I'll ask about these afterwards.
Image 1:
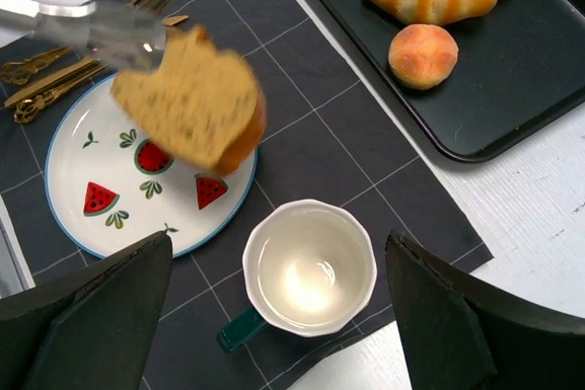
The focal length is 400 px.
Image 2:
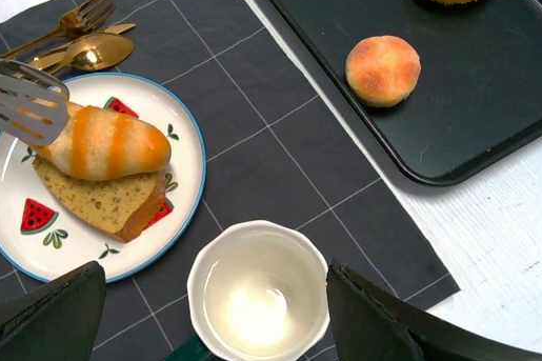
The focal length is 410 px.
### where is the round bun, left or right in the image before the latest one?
right

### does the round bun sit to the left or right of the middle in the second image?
right

